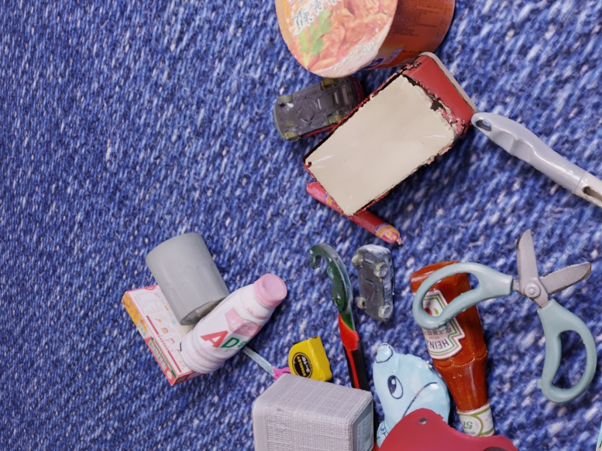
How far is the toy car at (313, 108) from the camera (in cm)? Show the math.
Opposite edges: (275, 124), (363, 89)
Physical span across the view ≈ 10.4 cm
Span in pixels = √((363 − 275)² + (124 − 89)²) = 95 px
Focal length ≈ 710 px
Distance from the camera = focal length × physical span ÷ span in pixels = 710 × 10.4 ÷ 95 = 77.7 cm
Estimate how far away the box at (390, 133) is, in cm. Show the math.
Opposite edges: (325, 190), (456, 81)
Physical span across the view ≈ 16.8 cm
Span in pixels = √((456 − 325)² + (190 − 81)²) = 170 px
Distance from the camera = focal length × physical span ÷ span in pixels = 710 × 16.8 ÷ 170 = 70.2 cm
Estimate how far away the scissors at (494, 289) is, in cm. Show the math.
Opposite edges: (423, 280), (593, 376)
Physical span across the view ≈ 17.8 cm
Span in pixels = √((593 − 423)² + (376 − 280)²) = 195 px
Distance from the camera = focal length × physical span ÷ span in pixels = 710 × 17.8 ÷ 195 = 64.8 cm
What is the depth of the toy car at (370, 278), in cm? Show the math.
Opposite edges: (369, 244), (379, 321)
Physical span across the view ≈ 8.6 cm
Span in pixels = √((379 − 369)² + (321 − 244)²) = 78 px
Distance from the camera = focal length × physical span ÷ span in pixels = 710 × 8.6 ÷ 78 = 78.3 cm
